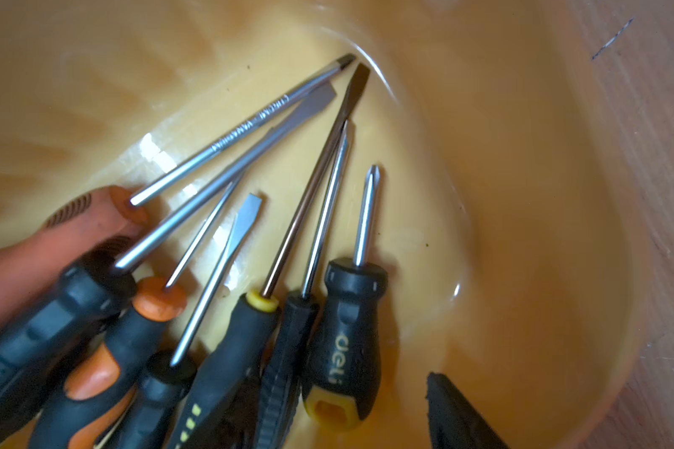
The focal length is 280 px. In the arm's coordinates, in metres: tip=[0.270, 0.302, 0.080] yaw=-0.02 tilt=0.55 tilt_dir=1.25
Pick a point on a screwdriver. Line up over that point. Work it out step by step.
Screwdriver: pixel (342, 360)
Where the gripper would land: (328, 353)
Offset right in the image ≈ 0.007 m
Offset up in the image ≈ -0.003 m
Image right, in the arm's axes = (cos(yaw), sin(yaw)) = (cos(-0.02), sin(-0.02)) = (1.000, -0.020)
Image up, in the arm's axes = (-sin(yaw), cos(yaw)) = (0.020, 1.000)
Move = offset right × image right + offset up × image up = 0.007 × (1.000, -0.020) + (-0.003) × (0.020, 1.000) = (0.007, -0.003) m
Target = tip + move = (0.270, 0.302) + (0.007, -0.003) = (0.277, 0.299) m
Length of the move = √(0.007² + (-0.003)²) = 0.008 m
Lined up to begin with (within 0.02 m)? 0.008 < 0.02, so yes
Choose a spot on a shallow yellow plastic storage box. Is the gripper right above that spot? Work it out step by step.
Shallow yellow plastic storage box: pixel (98, 79)
Where the gripper would land: (328, 353)
Offset right in the image ≈ -0.096 m
Offset up in the image ≈ 0.108 m
Image right, in the arm's axes = (cos(yaw), sin(yaw)) = (cos(-0.02), sin(-0.02)) = (1.000, -0.020)
Image up, in the arm's axes = (-sin(yaw), cos(yaw)) = (0.020, 1.000)
Move = offset right × image right + offset up × image up = -0.096 × (1.000, -0.020) + 0.108 × (0.020, 1.000) = (-0.094, 0.110) m
Target = tip + move = (0.270, 0.302) + (-0.094, 0.110) = (0.176, 0.412) m
Length of the move = √((-0.094)² + 0.110²) = 0.145 m
Lined up (within 0.02 m)? 0.145 ≥ 0.02, so no
